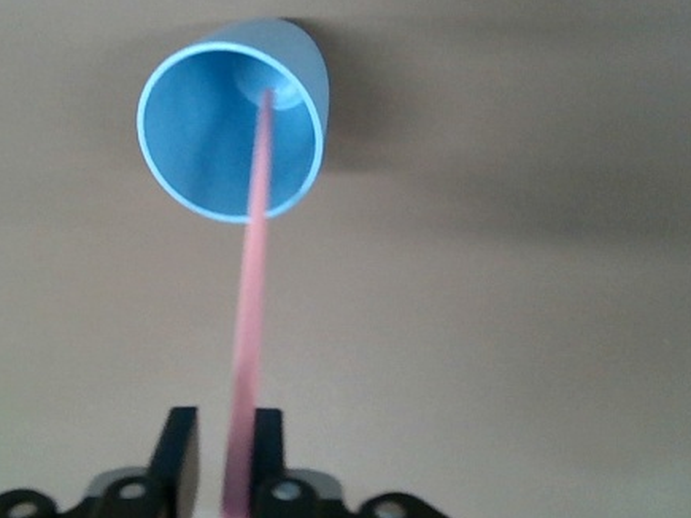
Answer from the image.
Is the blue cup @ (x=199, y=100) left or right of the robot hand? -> Left
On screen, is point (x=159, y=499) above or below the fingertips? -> Below
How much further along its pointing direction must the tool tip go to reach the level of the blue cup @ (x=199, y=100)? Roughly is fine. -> 0.16 metres
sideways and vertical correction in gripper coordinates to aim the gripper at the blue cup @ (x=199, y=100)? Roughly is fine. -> Left by 0.02 metres and up by 0.10 metres
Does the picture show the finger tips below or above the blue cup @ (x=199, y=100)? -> Below
